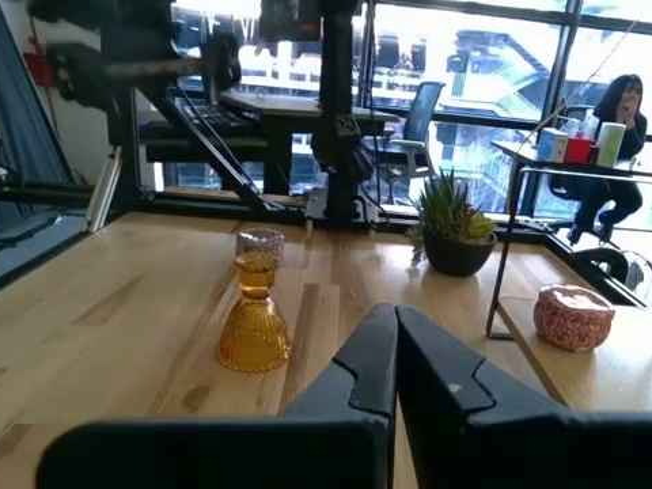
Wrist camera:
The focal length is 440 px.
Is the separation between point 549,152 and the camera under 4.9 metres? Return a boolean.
True
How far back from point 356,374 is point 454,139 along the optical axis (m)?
3.44 metres.
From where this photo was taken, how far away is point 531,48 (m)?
3.31 metres.
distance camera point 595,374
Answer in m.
0.33 metres.
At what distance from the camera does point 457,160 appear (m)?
3.55 metres.
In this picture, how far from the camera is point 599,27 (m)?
3.27 metres.
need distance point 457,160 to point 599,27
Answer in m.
1.49 metres.
